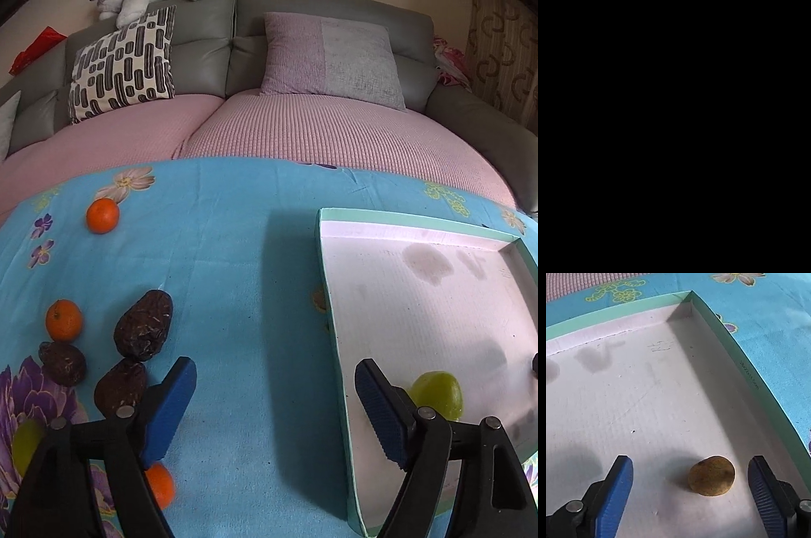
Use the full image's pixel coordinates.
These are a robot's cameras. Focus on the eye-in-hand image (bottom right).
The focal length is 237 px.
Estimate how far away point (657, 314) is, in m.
0.220
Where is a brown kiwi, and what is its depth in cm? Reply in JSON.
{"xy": [712, 475], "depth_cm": 12.0}
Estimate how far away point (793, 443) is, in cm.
12.5
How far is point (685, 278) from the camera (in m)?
0.285
